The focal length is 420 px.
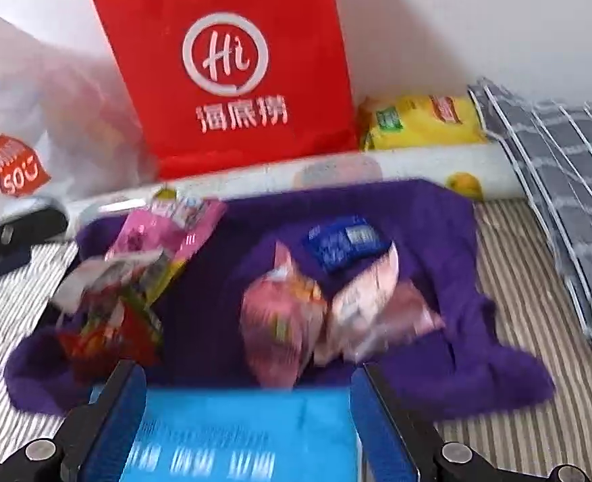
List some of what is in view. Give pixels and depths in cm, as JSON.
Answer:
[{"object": "flat blue package", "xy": [239, 466], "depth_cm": 16.6}, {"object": "red paper bag", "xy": [225, 61], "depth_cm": 36.8}, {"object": "yellow chip bag", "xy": [421, 122], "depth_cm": 42.7}]

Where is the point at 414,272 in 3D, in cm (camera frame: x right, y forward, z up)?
(9.1, 31.0, -2.3)

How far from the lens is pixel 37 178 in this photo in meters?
0.42

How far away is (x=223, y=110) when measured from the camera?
40.4 cm

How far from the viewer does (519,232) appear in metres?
0.35

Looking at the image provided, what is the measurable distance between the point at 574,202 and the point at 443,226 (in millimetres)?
116

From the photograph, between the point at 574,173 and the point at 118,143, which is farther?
the point at 118,143

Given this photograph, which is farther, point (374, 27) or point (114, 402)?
point (374, 27)

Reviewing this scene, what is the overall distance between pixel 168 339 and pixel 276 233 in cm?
13.7

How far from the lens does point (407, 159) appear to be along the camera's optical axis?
1.247ft

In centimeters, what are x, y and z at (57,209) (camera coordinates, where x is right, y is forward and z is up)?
(-12.1, 18.6, 1.7)

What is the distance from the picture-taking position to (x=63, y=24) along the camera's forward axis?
442 millimetres

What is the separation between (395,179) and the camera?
0.36m

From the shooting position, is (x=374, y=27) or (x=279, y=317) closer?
(x=279, y=317)

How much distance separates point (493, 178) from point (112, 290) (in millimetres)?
342

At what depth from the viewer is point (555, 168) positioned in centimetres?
29.9

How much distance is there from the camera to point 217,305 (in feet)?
1.07

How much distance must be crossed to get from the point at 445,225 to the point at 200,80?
0.872 ft
